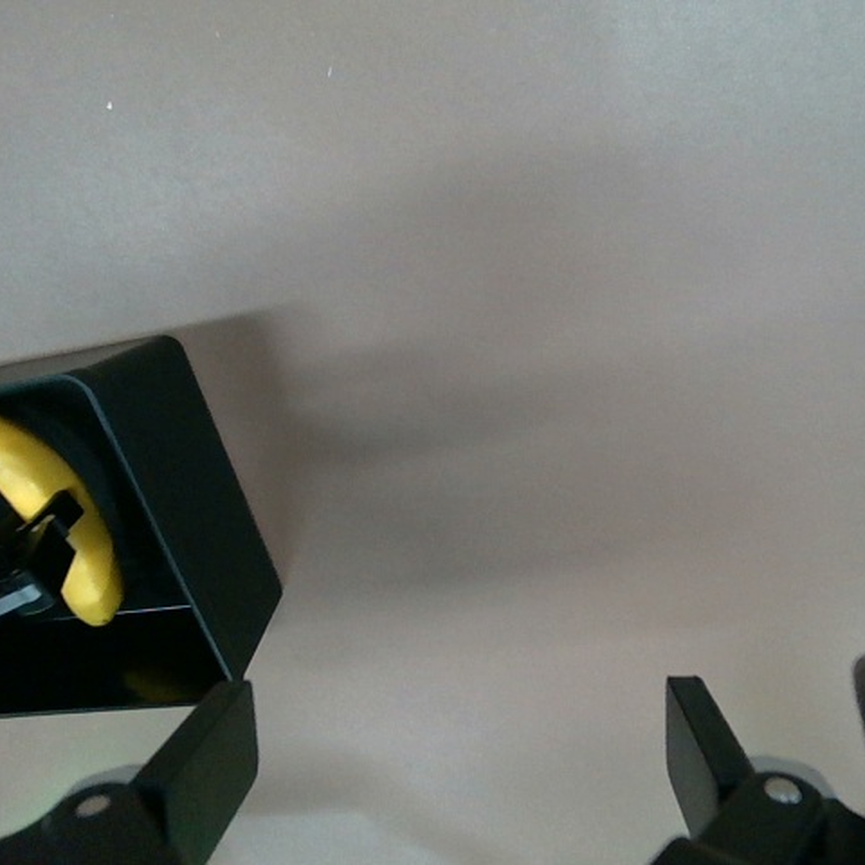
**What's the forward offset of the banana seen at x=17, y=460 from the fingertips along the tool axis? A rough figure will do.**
About 27 cm.

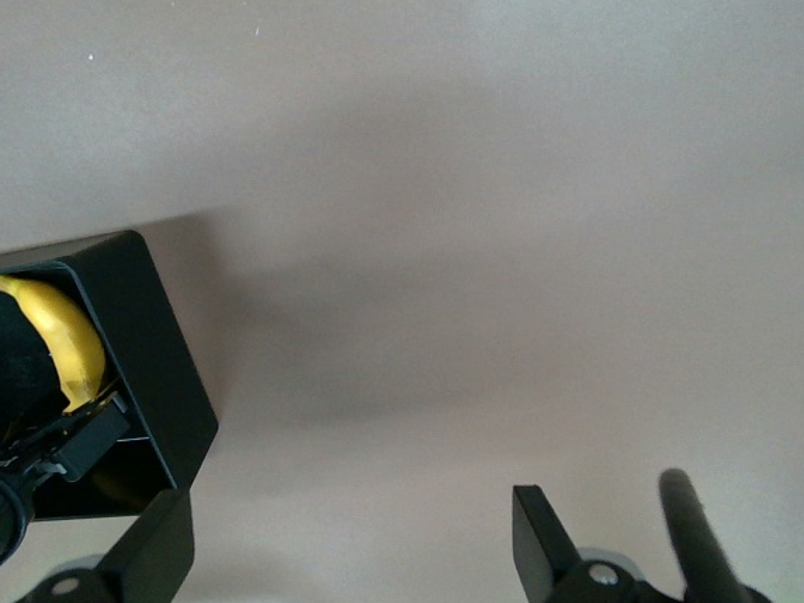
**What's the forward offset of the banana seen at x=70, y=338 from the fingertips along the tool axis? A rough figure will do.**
About 30 cm.

